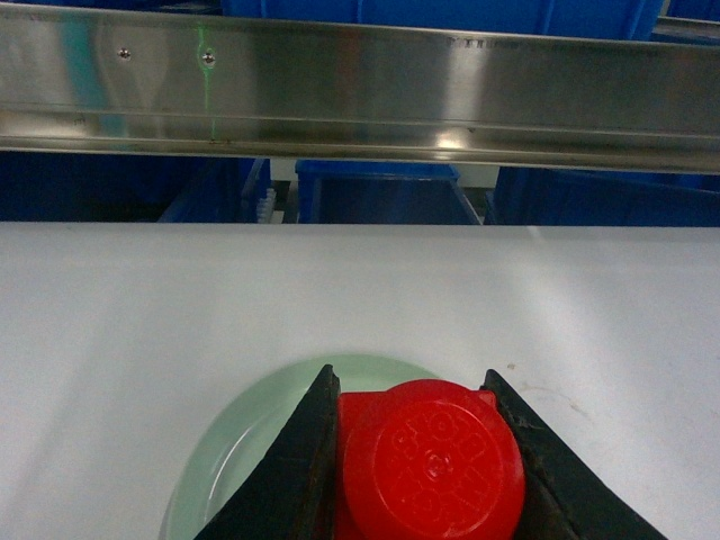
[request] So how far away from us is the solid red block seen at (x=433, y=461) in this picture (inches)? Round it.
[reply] around 3 inches
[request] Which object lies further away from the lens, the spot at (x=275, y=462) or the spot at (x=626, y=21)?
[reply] the spot at (x=626, y=21)
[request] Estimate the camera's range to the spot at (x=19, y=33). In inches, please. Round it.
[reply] around 12 inches
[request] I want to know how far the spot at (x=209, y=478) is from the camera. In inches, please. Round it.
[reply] around 10 inches
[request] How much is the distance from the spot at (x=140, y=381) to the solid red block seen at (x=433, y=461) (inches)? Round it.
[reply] around 11 inches
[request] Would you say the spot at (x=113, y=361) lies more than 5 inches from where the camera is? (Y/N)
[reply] Y
